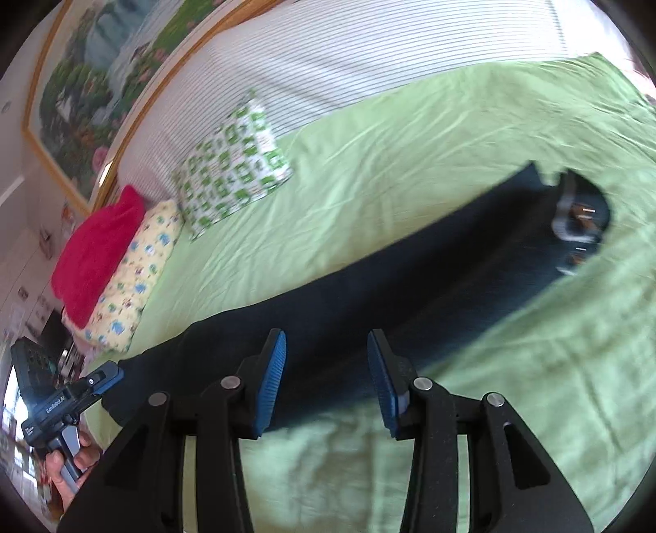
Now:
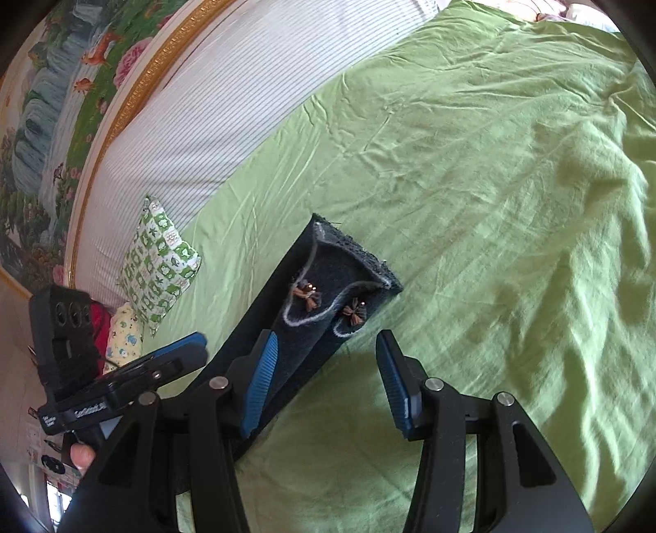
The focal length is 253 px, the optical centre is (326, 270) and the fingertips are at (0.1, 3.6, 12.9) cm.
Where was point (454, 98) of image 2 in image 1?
[610, 135]
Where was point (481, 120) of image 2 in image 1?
[631, 162]
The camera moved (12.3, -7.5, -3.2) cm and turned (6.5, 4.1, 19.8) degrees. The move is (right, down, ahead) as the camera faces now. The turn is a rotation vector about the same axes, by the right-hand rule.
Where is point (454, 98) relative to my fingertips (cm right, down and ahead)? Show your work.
Match in image 1: (610, 135)
Lens distortion: too large to triangulate
Estimated depth ≈ 17.8 cm
Right of the camera ≈ 12.4 cm
Down from the camera ≈ -16.5 cm
From the fingertips = (right, down, depth) - fingertips = (12.4, -16.5, 17.8) - (0.1, 3.6, 12.9) = (12.3, -20.1, 4.9) cm
Between the fingers? no
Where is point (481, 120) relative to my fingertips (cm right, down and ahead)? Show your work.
Match in image 1: (631, 162)
Lens distortion: too large to triangulate
Estimated depth ≈ 14.8 cm
Right of the camera ≈ 12.5 cm
Down from the camera ≈ -12.0 cm
From the fingertips = (right, down, depth) - fingertips = (12.5, -12.0, 14.8) - (0.1, 3.6, 12.9) = (12.4, -15.6, 1.9) cm
Between the fingers? no
